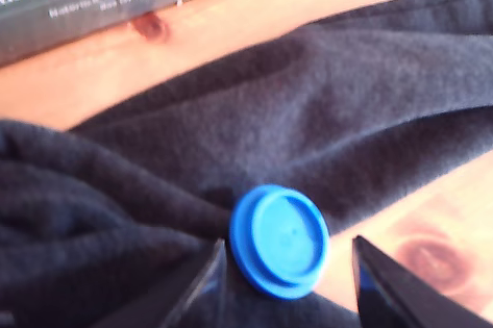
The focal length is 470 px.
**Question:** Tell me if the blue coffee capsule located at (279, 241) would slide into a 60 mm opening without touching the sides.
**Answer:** yep

